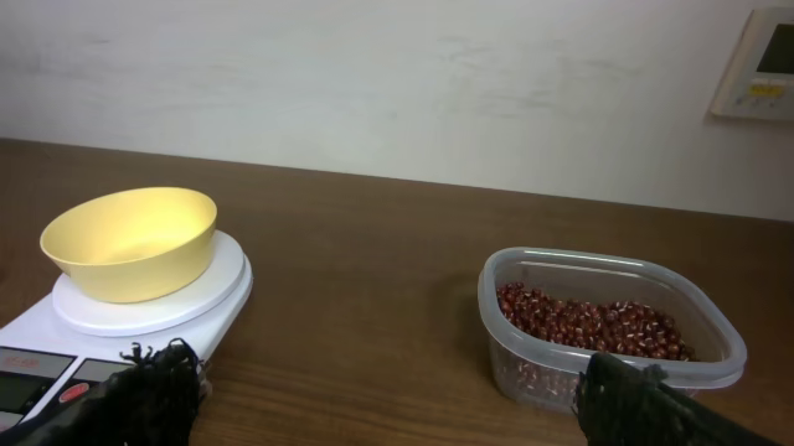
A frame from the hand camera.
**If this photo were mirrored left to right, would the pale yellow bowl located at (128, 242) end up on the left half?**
no

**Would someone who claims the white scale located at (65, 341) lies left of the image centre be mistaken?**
no

